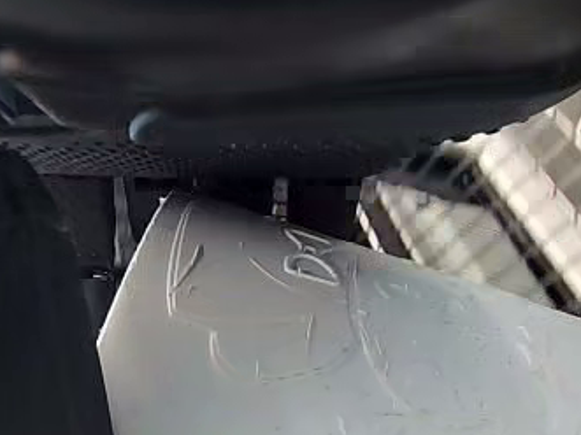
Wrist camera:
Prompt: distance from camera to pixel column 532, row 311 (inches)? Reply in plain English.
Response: From where the picture was taken, pixel column 532, row 311 is about 3.9 inches away.

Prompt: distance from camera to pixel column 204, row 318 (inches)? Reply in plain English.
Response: From where the picture was taken, pixel column 204, row 318 is about 3.2 inches away.

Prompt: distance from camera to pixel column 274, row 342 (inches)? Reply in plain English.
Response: From where the picture was taken, pixel column 274, row 342 is about 3.2 inches away.

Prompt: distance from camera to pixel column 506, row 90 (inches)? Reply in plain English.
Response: From where the picture was taken, pixel column 506, row 90 is about 2.7 inches away.

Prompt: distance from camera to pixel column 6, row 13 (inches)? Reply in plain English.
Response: From where the picture was taken, pixel column 6, row 13 is about 1.8 inches away.

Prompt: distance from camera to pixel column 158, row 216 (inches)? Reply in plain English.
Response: From where the picture was taken, pixel column 158, row 216 is about 3.6 inches away.

